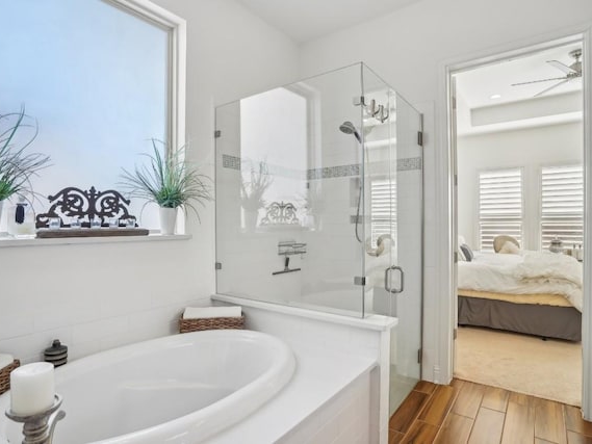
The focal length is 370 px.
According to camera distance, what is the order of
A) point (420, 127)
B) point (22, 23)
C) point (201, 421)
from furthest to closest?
point (420, 127) > point (22, 23) > point (201, 421)

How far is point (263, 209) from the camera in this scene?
261 cm

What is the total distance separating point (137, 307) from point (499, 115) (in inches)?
248

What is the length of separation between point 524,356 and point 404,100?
2559mm

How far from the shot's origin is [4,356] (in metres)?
1.43

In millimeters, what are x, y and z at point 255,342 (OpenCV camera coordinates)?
(-218, 645, 1962)

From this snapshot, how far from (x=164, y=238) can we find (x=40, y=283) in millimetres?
667

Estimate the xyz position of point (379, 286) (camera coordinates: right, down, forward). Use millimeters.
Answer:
(510, 397, 2284)

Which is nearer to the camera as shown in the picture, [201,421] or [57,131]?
[201,421]

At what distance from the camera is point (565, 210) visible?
246 inches

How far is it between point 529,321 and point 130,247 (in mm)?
3984

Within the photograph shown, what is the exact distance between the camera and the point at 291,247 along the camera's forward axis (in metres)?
2.65

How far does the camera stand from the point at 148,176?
2225 millimetres

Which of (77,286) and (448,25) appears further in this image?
(448,25)

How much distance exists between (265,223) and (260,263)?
0.95ft

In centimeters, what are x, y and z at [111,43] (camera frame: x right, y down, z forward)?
(-106, -103, 208)

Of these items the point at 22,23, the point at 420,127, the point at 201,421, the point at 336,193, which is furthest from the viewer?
the point at 420,127

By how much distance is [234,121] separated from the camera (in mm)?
2569

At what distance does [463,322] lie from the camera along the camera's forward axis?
14.1ft

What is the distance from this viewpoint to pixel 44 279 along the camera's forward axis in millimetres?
1656

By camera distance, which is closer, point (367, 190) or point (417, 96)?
point (367, 190)

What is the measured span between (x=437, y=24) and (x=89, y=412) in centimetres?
325

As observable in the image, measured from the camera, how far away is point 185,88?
2360 millimetres
